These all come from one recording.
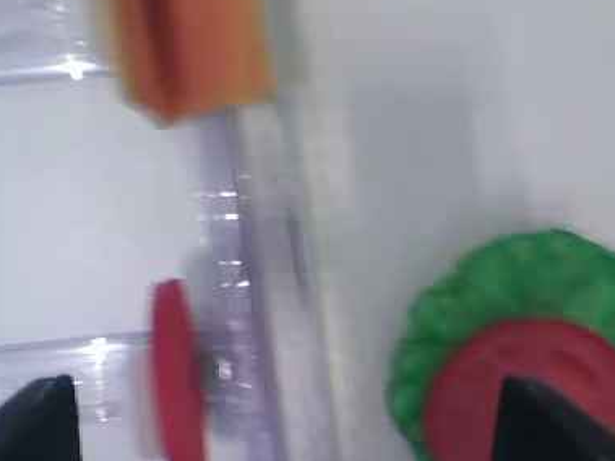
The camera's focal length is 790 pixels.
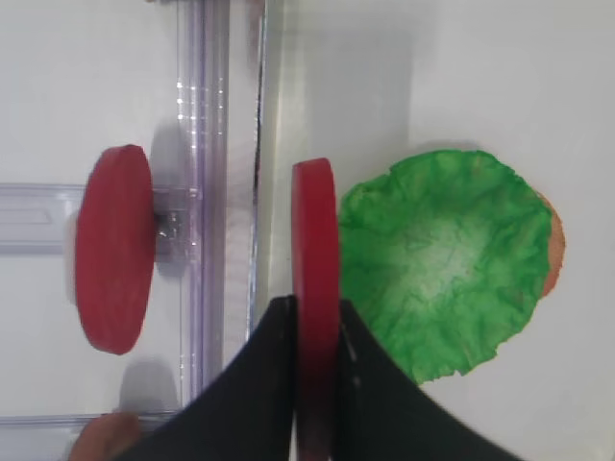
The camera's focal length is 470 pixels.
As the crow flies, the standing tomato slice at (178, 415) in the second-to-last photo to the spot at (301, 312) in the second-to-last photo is 9.3 centimeters.
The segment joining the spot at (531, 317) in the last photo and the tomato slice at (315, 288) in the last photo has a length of 21.5 centimeters.
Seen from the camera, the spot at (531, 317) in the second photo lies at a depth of 26.4 centimeters.
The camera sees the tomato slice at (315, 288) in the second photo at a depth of 9.4 centimeters.
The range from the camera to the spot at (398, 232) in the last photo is 22.1 centimeters.
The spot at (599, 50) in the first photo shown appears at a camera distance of 32.6 centimeters.
